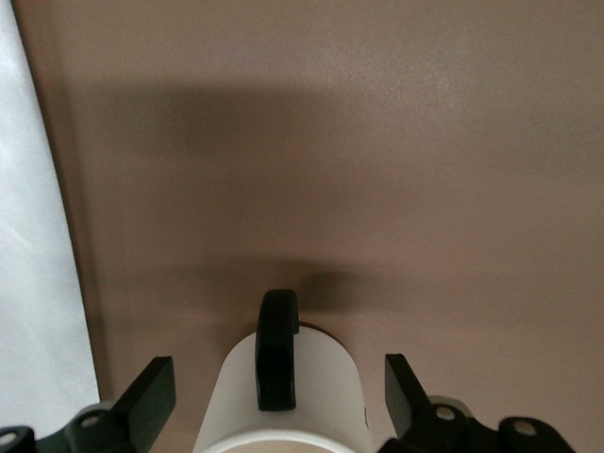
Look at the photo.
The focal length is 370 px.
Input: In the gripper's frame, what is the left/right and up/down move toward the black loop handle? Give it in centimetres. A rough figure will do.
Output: left: 0 centimeters, up: 1 centimeter
